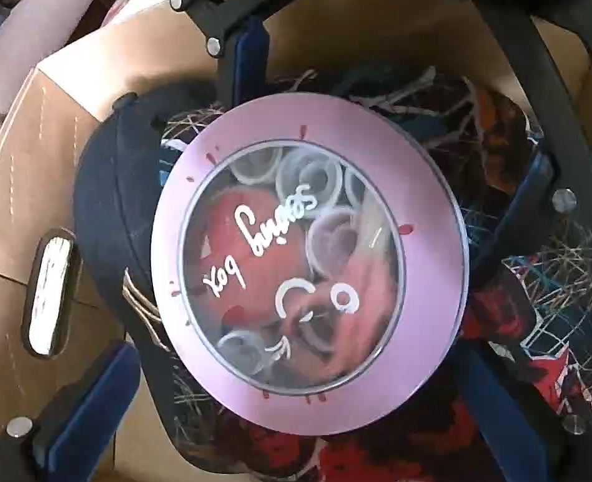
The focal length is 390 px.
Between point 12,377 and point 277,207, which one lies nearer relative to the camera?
point 277,207

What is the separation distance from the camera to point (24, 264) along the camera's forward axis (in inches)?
8.18

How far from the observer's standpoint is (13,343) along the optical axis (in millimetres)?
193

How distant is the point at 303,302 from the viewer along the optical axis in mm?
133

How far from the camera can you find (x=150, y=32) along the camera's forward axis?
0.192 m

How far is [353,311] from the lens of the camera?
12.5cm

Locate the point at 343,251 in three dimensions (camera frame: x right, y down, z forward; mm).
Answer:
(15, 3, 126)

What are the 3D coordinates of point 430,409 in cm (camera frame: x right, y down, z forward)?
(5.4, 6.8, 13.9)

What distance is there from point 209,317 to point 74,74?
0.200 meters

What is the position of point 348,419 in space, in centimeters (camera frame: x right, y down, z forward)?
(1.8, 6.3, 12.5)

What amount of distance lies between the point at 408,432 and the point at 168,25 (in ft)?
0.785

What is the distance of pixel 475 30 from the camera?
0.574 ft

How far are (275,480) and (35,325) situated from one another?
0.178 m

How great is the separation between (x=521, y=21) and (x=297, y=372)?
0.129 m

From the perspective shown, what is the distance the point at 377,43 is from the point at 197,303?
0.169 meters

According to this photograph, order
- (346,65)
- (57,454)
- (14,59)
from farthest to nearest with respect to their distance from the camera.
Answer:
(14,59) > (346,65) > (57,454)

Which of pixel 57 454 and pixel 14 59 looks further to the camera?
pixel 14 59

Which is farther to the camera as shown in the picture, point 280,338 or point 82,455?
point 280,338

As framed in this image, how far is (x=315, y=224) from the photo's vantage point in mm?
130

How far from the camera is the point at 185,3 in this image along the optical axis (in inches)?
5.23

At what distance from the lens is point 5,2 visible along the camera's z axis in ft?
2.911

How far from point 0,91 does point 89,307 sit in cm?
80.9

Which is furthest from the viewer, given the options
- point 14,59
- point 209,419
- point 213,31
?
point 14,59
